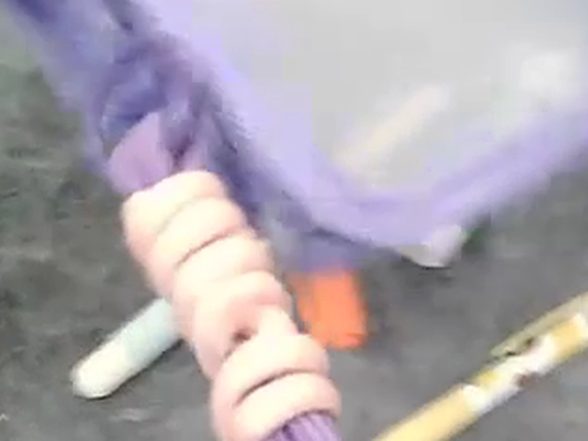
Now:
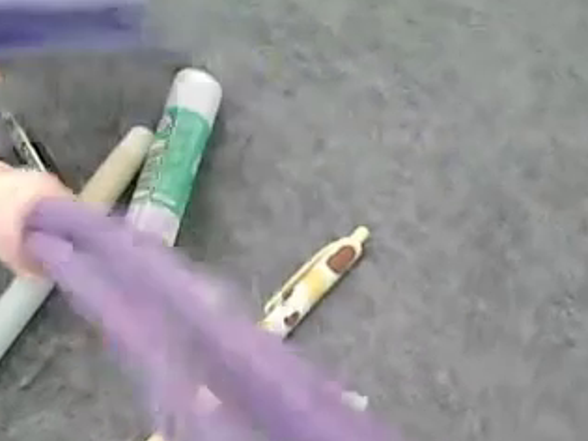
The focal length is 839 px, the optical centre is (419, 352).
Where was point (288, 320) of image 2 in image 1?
[521, 379]
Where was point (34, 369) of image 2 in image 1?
hidden
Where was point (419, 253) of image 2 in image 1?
out of view
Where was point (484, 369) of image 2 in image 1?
out of view
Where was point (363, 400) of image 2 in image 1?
out of view
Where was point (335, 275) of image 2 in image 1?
out of view
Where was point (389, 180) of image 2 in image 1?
out of view
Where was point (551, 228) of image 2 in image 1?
out of view
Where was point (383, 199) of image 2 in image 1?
out of view
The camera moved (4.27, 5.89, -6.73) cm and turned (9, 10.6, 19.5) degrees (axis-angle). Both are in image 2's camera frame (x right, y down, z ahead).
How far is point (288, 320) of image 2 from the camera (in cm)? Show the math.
Same point in image 1: (521, 379)
Lens distortion: small
With the camera's turn undone = (521, 379) rotated by (-9, -10.6, -19.5) degrees = (394, 500)
Shift in y = 500 − 320 = 180 px
Pixels from centre = 500 − 352 = 148 px
Depth = (focal length × move down − pixels from centre × move ahead) / shift = (839 × 5.89 − 148 × (-6.73)) / 180 = (4941.71 − (-996.04)) / 180 = 5937.75 / 180 = 33.0 cm
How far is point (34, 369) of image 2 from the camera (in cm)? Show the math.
Same point in image 1: hidden, so can't triangulate
Depth ≈ 30.0 cm
